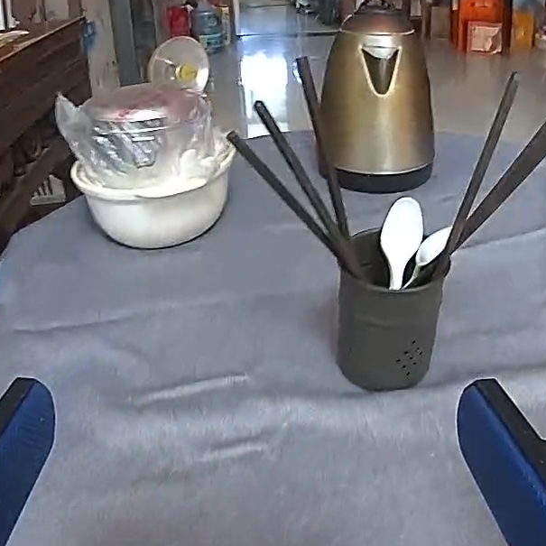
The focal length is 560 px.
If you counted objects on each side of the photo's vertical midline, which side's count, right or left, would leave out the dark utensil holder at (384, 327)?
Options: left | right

left

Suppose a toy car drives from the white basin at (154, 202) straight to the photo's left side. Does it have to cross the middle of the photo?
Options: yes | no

no

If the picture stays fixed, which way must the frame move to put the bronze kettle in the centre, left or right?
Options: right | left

right

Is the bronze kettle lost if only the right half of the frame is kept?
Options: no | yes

no

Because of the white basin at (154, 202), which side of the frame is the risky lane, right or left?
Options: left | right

left

